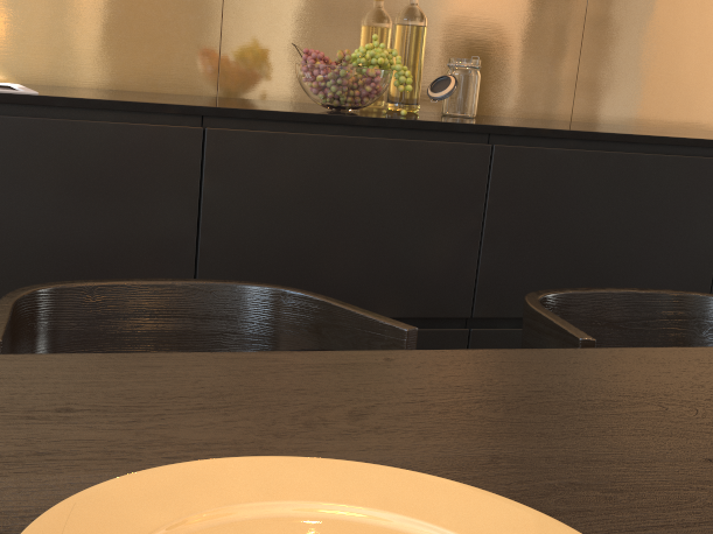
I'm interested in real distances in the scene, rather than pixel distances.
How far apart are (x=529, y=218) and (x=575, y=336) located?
1.01 metres

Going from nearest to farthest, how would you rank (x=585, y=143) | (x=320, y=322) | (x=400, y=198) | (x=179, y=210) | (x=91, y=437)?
1. (x=91, y=437)
2. (x=320, y=322)
3. (x=179, y=210)
4. (x=400, y=198)
5. (x=585, y=143)

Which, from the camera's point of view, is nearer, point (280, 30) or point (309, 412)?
point (309, 412)

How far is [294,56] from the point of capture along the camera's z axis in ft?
9.02

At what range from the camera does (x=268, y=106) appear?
2233 mm

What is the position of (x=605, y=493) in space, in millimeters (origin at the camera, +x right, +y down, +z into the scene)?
(180, 166, 765)

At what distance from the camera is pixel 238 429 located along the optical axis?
82cm

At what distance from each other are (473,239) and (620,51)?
3.81 feet

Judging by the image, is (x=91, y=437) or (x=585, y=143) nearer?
(x=91, y=437)

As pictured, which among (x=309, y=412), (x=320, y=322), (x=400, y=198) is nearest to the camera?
(x=309, y=412)

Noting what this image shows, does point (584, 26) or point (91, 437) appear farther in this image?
point (584, 26)

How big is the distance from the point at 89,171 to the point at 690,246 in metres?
1.40

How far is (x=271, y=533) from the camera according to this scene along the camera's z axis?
634 millimetres

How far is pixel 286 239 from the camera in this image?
2.09m

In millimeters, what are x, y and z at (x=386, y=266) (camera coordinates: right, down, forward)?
(62, -1, 2187)

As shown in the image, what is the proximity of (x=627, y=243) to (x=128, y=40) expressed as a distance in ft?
4.26

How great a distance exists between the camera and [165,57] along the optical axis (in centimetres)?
262

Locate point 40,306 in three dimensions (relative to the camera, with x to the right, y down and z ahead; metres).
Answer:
(-0.40, 0.05, 1.29)

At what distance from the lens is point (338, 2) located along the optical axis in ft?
9.08

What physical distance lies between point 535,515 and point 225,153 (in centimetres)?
144

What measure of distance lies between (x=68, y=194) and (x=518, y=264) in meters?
0.99

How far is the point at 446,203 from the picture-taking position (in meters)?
2.21

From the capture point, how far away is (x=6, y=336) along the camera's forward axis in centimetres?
109
